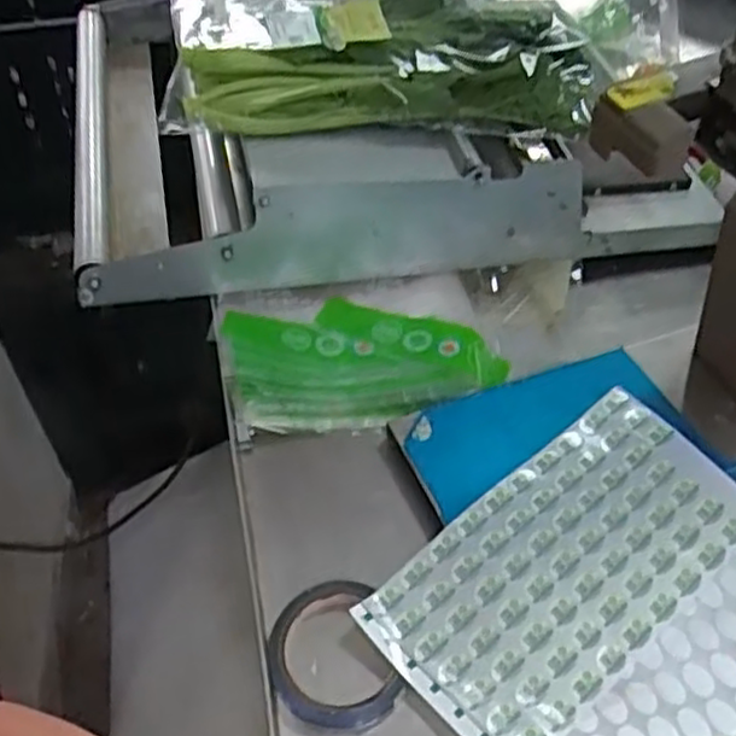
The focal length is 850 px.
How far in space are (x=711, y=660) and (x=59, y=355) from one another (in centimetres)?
88.7

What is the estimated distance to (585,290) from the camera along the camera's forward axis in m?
0.756

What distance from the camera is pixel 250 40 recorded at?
0.672m

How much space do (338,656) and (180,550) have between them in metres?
0.777

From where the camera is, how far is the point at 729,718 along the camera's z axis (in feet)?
1.649

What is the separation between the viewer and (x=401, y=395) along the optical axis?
2.146 feet

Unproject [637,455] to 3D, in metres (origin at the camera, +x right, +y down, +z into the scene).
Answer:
(0.195, 0.063, 0.611)

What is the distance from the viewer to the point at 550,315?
725mm

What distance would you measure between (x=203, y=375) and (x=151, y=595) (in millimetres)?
353

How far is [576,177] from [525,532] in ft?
0.997

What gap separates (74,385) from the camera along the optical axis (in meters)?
1.166

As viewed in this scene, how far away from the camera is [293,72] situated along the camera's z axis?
2.157 ft

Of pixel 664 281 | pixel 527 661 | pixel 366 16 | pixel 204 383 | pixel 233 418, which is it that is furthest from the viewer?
pixel 204 383

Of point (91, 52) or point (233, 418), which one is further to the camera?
point (91, 52)

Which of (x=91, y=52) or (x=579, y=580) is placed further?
(x=91, y=52)

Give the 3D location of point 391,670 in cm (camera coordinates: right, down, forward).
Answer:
(1.5, 18.6, 51.6)

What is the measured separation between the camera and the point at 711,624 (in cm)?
54.5

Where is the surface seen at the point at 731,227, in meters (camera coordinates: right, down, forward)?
(0.250, -0.096, 0.588)

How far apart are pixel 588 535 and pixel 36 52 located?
2.273 ft

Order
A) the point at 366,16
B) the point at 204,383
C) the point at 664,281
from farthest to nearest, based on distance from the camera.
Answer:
1. the point at 204,383
2. the point at 664,281
3. the point at 366,16

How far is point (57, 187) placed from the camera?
3.199 ft

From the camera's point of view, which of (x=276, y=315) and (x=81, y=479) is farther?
(x=81, y=479)

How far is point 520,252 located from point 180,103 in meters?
0.299
